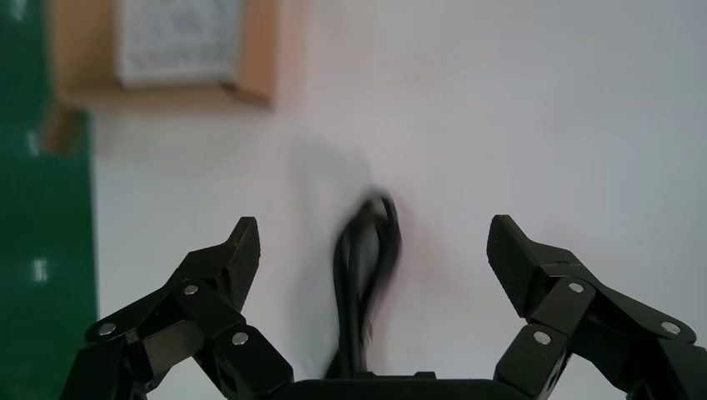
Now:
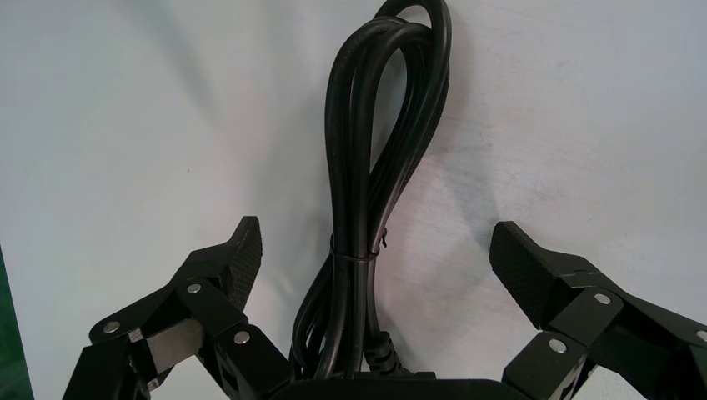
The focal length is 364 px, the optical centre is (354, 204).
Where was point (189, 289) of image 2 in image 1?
on the gripper
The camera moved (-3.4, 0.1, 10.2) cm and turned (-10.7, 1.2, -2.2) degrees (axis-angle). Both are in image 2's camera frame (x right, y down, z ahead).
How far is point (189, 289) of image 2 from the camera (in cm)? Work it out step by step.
In image 1: it moves with the camera, so can't triangulate
Estimated depth ~ 10.3 cm
